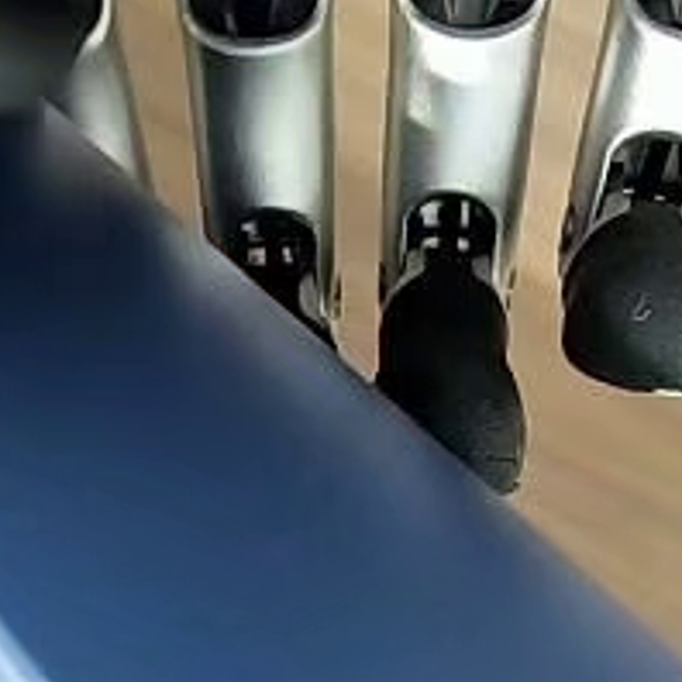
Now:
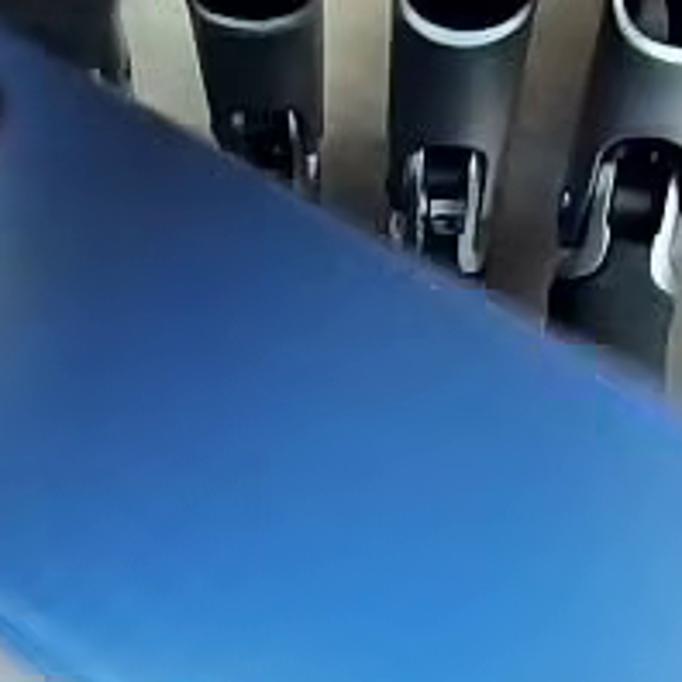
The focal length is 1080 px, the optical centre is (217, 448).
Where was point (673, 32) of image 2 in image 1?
on the gripper
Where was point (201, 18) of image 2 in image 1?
on the gripper
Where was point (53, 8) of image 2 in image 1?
on the gripper
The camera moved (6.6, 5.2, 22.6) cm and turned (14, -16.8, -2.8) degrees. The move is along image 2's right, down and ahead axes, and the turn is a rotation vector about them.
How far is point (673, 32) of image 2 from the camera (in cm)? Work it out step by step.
Match in image 1: it moves with the camera, so can't triangulate
Depth by eye ≈ 10.6 cm
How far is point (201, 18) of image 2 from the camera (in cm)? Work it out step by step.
Match in image 1: it moves with the camera, so can't triangulate
Depth by eye ≈ 12.1 cm
